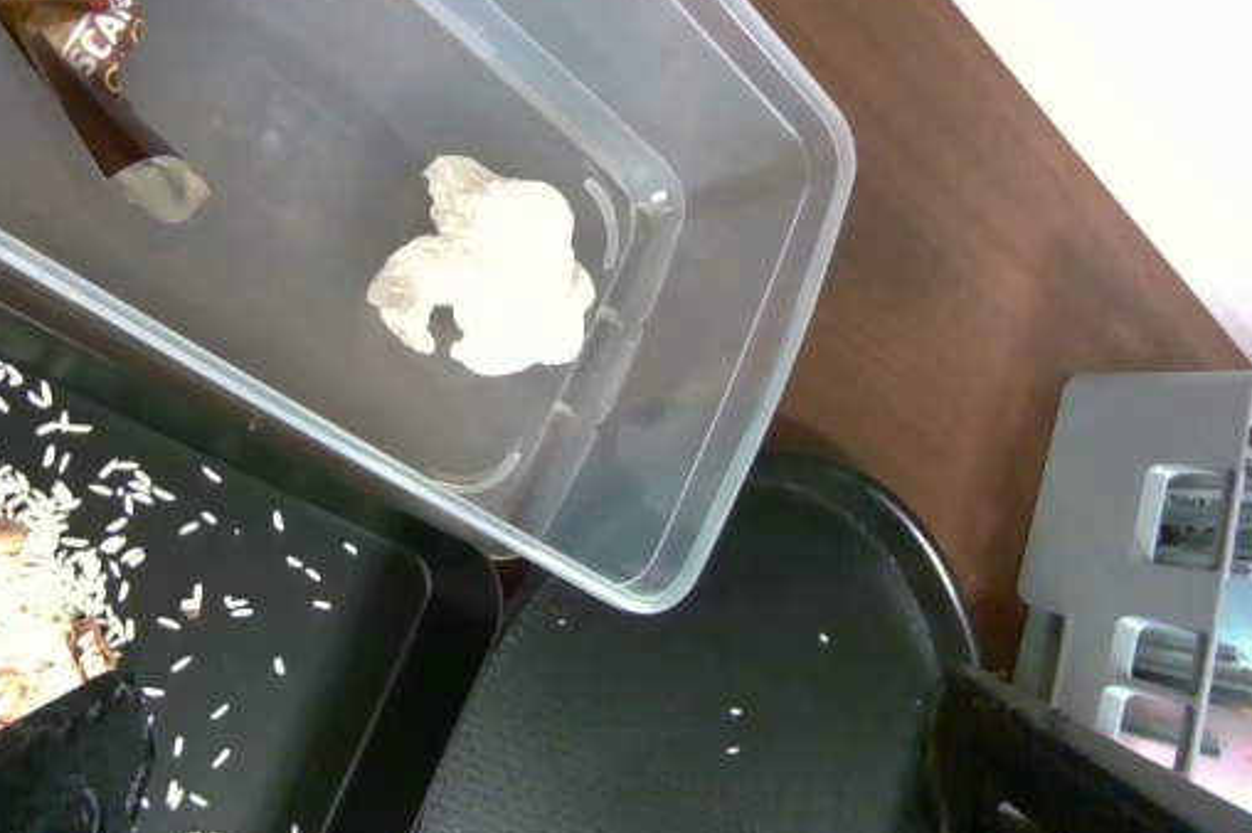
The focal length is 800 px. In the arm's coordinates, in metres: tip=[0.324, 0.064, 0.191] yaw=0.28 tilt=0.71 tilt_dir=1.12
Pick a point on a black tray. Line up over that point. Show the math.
Black tray: at (336, 730)
Going straight down, the gripper lands at: (244, 549)
Offset right in the picture ≈ 0.034 m
Offset up in the picture ≈ -0.067 m
Picture right, in the arm's axes = (cos(yaw), sin(yaw)) = (cos(0.28), sin(0.28)) = (0.961, 0.276)
Picture up, in the arm's axes = (-sin(yaw), cos(yaw)) = (-0.276, 0.961)
Move = offset right × picture right + offset up × picture up = 0.034 × (0.961, 0.276) + (-0.067) × (-0.276, 0.961) = (0.051, -0.055) m
Goal = tip + move = (0.324, 0.064) + (0.051, -0.055) = (0.375, 0.009) m
Length of the move = √(0.051² + (-0.055)²) = 0.075 m
Lined up before moving (within 0.02 m)? 0.075 ≥ 0.02, so no
